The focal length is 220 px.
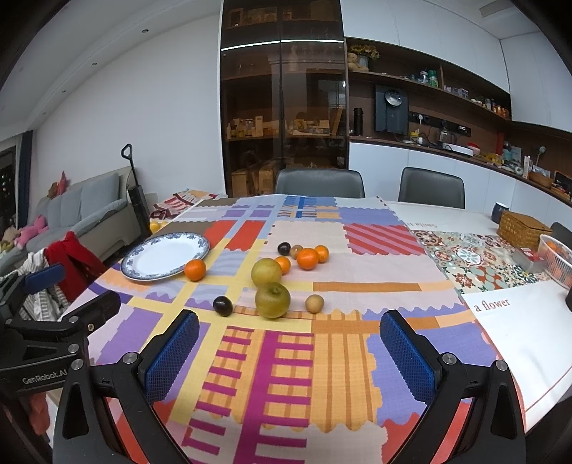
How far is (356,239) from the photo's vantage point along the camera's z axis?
0.51 metres

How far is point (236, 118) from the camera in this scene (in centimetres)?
138.0

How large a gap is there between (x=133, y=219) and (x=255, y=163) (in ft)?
4.74

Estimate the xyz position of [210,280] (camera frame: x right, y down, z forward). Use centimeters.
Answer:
(-14.2, 6.2, 37.3)

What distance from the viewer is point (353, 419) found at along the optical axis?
16.0cm

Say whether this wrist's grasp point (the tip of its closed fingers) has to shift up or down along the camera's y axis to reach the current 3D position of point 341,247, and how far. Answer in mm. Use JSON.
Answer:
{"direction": "up", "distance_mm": 34}

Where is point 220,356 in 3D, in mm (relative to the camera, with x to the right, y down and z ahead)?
(-84, 135, 234)

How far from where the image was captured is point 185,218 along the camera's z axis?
67.2cm

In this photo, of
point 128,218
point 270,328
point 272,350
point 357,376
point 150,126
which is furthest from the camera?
point 128,218

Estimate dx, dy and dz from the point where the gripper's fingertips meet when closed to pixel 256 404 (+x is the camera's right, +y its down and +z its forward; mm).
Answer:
(-35, 126, 52)

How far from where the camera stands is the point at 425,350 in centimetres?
6.8

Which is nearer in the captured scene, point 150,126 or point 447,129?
point 447,129

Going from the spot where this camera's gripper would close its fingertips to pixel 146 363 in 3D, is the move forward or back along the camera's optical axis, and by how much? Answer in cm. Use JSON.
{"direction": "back", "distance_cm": 6.9}

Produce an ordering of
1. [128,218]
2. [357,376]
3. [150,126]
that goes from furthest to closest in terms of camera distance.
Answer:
[128,218]
[150,126]
[357,376]

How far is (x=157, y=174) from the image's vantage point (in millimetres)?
1763

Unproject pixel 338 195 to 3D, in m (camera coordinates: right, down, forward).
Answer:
(0.197, -0.205, 0.867)

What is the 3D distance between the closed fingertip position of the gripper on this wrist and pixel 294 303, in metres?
0.20

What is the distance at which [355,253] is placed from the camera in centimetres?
44.8

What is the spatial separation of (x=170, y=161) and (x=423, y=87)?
2.21m

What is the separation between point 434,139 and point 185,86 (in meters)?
2.16

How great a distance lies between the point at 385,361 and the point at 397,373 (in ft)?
0.07

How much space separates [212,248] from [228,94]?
1.31m

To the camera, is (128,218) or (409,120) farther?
(128,218)

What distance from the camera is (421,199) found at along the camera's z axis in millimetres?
902

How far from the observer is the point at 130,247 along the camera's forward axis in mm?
1917

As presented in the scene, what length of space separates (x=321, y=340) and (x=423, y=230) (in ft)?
1.61

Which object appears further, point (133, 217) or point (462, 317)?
point (133, 217)
